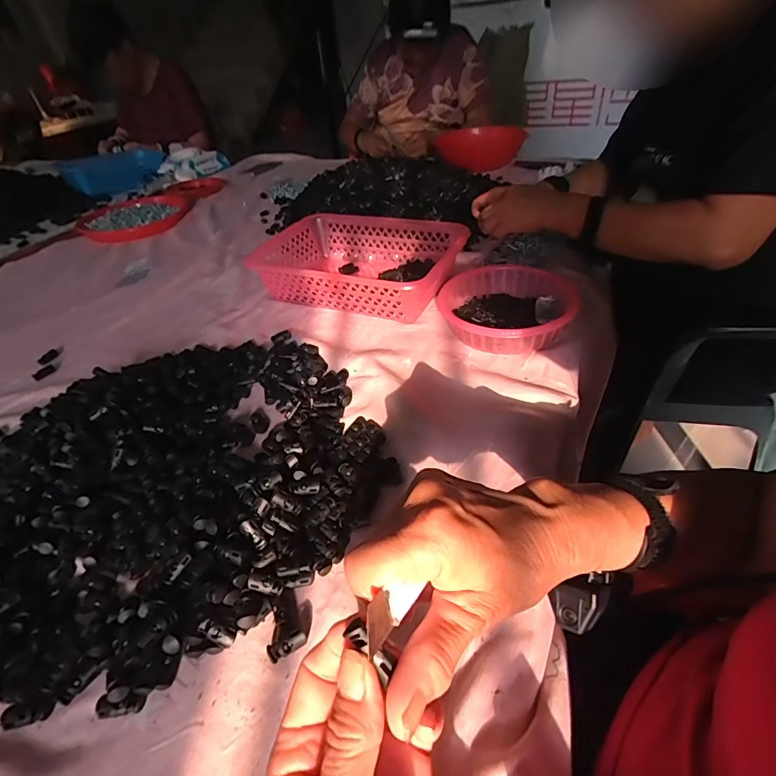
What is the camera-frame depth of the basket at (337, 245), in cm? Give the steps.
Edges: (245, 259), (449, 273)
Real size parallel to the image plane ≈ 32.7 cm
Size in pixels = √((449 − 245)² + (273 − 259)²) = 204 px
Focal length ≈ 440 px
Depth = focal length × real size ÷ size in pixels = 440 × 32.7 ÷ 204 = 70.5 cm
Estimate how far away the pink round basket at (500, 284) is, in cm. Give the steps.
Edges: (436, 303), (581, 303)
Real size parallel to the image plane ≈ 19.2 cm
Size in pixels = 581 − 436 = 145 px
Depth = focal length × real size ÷ size in pixels = 440 × 19.2 ÷ 145 = 58.3 cm
